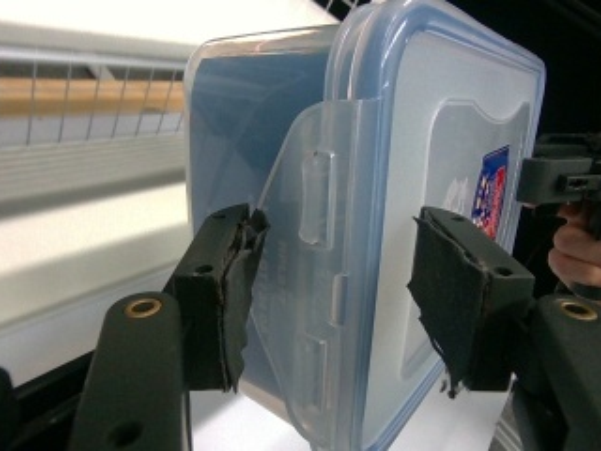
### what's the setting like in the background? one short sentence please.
there are white, shelf-like surfaces with thin wire bars on the left and a dark area at the top right.

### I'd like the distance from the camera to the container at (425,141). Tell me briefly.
From the viewpoint of this photo, the container at (425,141) is 0.120 metres away.

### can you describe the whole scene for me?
a clear plastic tub with a blue tint and a clip-on lid is tilted up between two black gripper fingers. there's a red and blue label on the lid, and part of a hand is visible at the right next to another black piece. white shelf-like surfaces and some thin wire bars are on the left, and the top right is dark.

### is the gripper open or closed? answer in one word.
open

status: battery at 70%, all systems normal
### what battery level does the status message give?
70%

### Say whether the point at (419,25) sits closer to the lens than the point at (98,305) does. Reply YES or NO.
YES.

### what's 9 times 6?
it's 54

